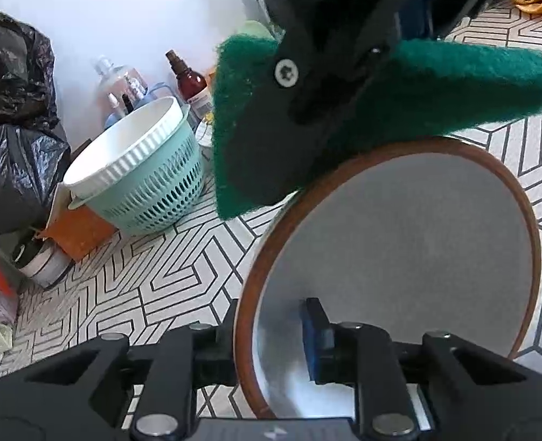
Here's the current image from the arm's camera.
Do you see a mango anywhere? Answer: no
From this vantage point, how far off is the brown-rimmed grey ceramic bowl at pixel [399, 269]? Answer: 0.124 m
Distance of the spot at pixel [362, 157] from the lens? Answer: 0.096 m
